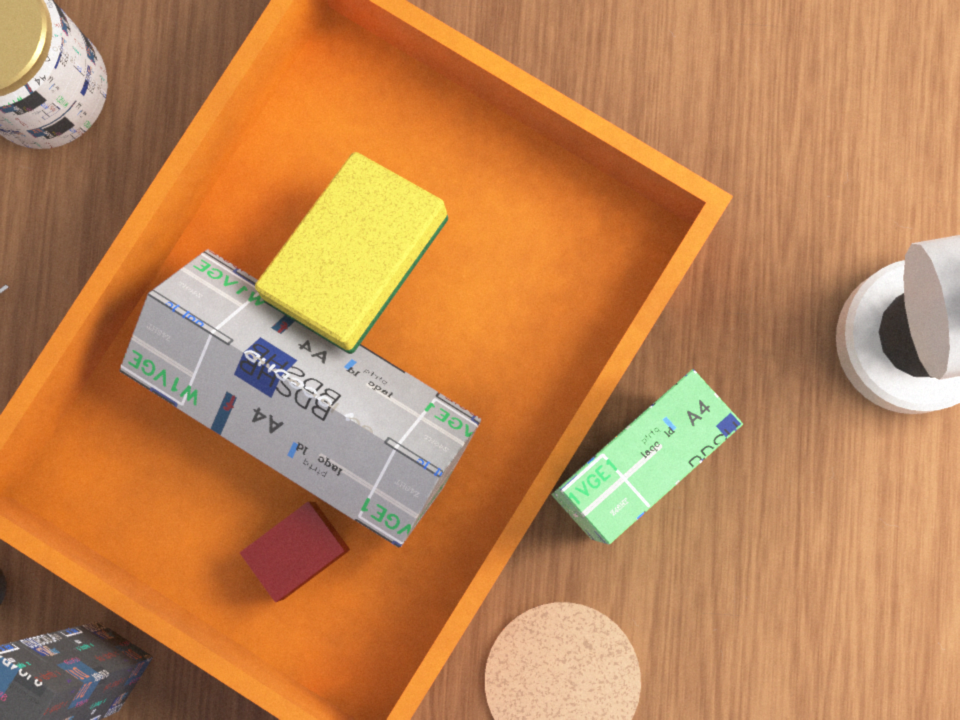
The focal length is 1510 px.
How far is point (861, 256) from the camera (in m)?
0.966
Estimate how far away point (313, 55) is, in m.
0.986
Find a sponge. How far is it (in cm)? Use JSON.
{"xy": [352, 252], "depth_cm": 89.7}
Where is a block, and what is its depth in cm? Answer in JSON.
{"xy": [294, 551], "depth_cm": 91.9}
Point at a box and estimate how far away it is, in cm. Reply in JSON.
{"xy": [298, 397], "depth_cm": 87.3}
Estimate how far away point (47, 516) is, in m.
0.959
